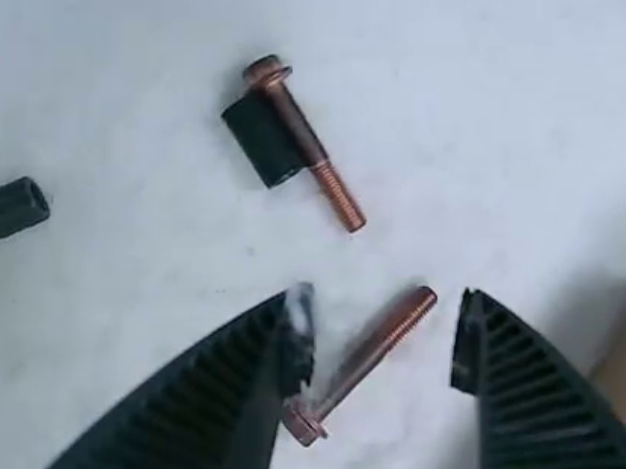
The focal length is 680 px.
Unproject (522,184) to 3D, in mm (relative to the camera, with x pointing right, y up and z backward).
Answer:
(86, 20, -272)

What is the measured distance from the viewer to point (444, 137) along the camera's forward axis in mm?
269

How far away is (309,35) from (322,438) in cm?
15.6

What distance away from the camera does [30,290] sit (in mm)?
253

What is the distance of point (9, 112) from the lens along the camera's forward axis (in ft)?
0.830

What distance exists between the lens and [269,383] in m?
0.114

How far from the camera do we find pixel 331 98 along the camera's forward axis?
26.4cm

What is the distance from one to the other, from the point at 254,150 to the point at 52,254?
82 millimetres

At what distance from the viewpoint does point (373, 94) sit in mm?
266

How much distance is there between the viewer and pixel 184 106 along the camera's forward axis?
25.9cm

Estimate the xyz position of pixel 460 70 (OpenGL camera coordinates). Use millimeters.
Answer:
(60, 67, -269)

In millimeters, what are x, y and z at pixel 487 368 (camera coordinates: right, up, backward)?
(27, -20, -104)

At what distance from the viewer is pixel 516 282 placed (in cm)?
27.2

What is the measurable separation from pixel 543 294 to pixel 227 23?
16.6 centimetres

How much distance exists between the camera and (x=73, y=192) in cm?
25.5

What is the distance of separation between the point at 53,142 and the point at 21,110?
16 millimetres

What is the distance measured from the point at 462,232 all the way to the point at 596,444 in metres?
0.187

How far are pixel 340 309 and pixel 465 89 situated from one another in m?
0.102
